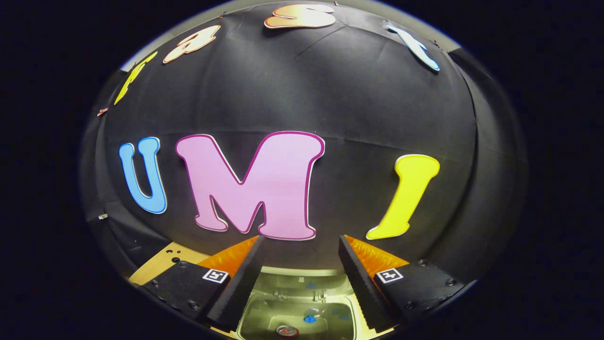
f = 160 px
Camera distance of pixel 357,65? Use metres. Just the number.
0.214
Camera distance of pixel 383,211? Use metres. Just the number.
0.331
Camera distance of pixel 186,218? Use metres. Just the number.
0.357
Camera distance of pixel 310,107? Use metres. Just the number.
0.251
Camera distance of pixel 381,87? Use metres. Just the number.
0.228
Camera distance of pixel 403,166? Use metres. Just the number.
0.281
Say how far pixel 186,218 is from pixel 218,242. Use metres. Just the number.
0.139
